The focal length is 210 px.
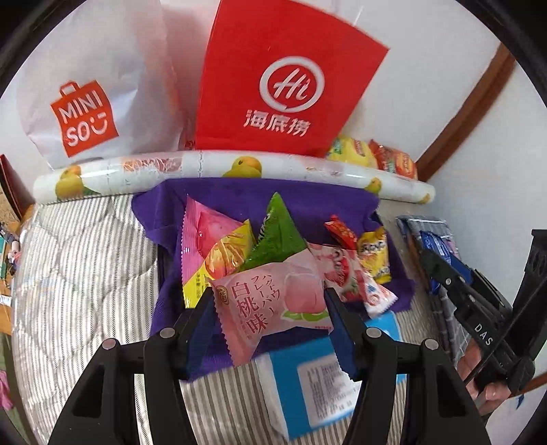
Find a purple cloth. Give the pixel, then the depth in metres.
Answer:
[239,195], 0.275 metres

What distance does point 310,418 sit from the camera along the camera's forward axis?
0.126 m

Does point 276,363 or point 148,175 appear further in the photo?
point 148,175

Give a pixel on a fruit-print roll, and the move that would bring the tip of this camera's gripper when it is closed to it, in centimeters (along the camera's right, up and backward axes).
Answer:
[222, 171], offset (-6.1, 12.0, -12.3)

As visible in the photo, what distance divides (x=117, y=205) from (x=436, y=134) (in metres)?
0.840

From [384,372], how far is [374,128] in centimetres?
55.5

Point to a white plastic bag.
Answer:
[89, 96]

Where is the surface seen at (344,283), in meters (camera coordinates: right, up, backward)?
(0.074, -0.045, -0.198)

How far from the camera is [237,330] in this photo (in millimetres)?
103

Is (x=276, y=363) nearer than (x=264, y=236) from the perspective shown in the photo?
Yes

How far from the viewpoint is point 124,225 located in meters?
0.222

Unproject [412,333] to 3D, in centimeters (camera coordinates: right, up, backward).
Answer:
(24.0, -15.9, -26.7)

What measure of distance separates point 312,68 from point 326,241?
242 millimetres

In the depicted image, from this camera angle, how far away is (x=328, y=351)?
16.2cm

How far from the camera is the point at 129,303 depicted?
0.598ft

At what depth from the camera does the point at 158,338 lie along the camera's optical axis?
2.65 inches

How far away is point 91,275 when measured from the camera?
7.01 inches

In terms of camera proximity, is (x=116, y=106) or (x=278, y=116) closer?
(x=116, y=106)

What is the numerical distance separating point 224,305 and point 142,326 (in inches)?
5.50

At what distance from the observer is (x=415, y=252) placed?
13.91 inches

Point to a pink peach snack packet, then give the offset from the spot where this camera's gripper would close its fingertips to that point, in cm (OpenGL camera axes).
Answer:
[270,304], offset (0.0, -0.1, 1.9)

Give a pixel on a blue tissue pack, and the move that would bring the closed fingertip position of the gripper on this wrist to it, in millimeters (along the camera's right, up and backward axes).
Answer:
(328, 380), offset (51, -88, -16)

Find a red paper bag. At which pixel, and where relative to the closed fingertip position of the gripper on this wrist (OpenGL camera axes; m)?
(284, 85), offset (0.019, 0.229, -0.086)
